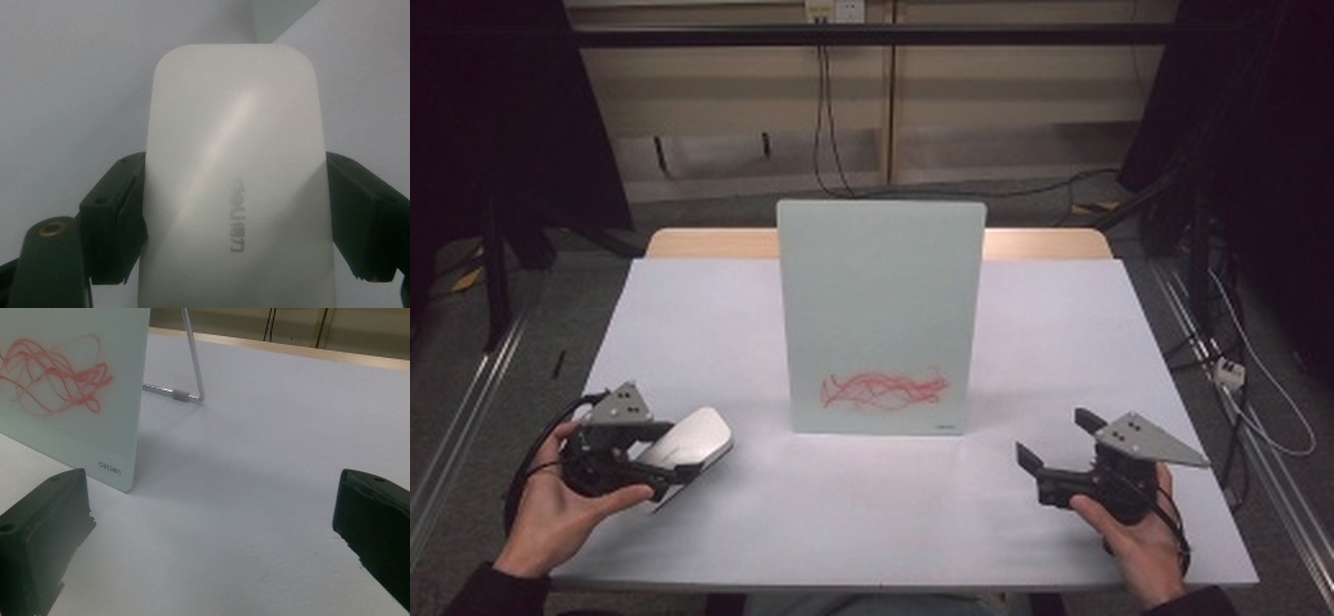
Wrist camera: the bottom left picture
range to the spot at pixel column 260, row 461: 9.1 in
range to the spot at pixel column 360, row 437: 10.2 in
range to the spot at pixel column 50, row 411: 8.4 in
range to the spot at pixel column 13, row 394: 9.1 in
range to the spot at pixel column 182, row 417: 11.1 in
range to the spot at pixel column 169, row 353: 16.3 in
